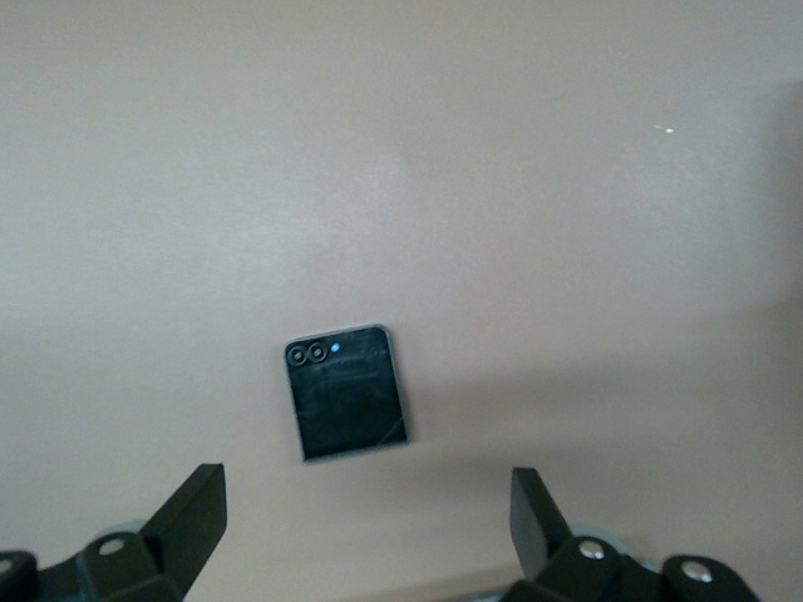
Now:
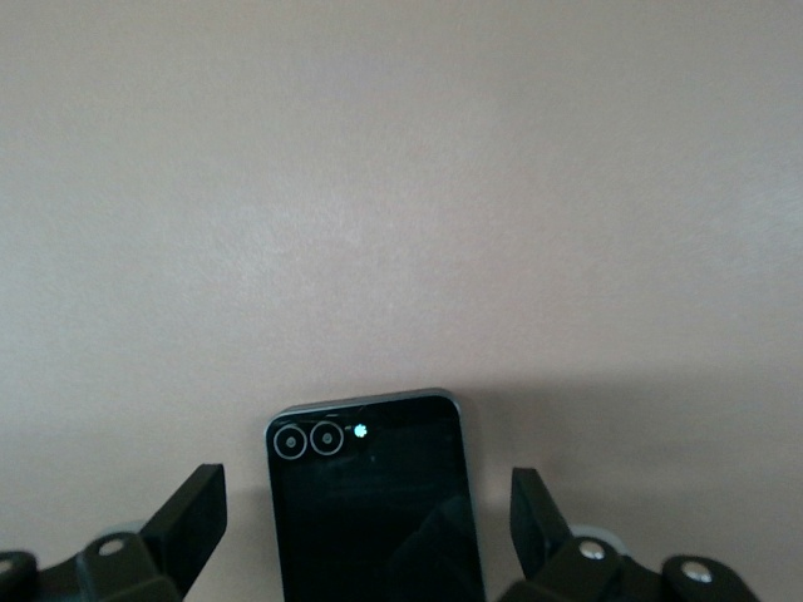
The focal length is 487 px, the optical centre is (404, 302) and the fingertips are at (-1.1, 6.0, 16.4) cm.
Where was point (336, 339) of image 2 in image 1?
[319, 300]
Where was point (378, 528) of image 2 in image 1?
[349, 401]
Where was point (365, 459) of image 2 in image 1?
[339, 362]
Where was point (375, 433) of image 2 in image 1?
[344, 348]
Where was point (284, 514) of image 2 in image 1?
[297, 396]
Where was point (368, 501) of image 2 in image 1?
[342, 386]
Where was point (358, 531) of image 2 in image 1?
[338, 403]
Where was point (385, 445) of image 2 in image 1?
[350, 356]
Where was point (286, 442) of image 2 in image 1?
[295, 356]
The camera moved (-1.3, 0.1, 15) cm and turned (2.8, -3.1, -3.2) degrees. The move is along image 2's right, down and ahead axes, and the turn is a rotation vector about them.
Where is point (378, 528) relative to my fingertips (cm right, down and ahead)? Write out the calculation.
Match in image 1: (349, 401)
Lens distortion: small
Corrected for the turn = (349, 401) rotated by (-2.8, 3.1, 3.2) degrees = (369, 423)
Shift in y = 423 - 528 = -105 px
Pixels from centre = 423 - 302 = 121 px
Depth = (focal length × move down - pixels from centre × move ahead) / shift = (487 × 0.1 - 121 × 15) / (-105) = (48.7 - 1815) / (-105) = -1766.3 / (-105) = 16.8 cm
Right of the camera = (x - centre x) × depth / focal length = (378 - 404) × 16.8 / 487 = -0.9 cm
Down from the camera = (y - centre y) × depth / focal length = (528 - 302) × 16.8 / 487 = 7.8 cm
Offset = (right, down, depth) - fingertips = (-0.9, 7.8, 16.8) - (-1.1, 6.0, 16.4) = (0.2, 1.8, 0.4) cm
Between the fingers? no
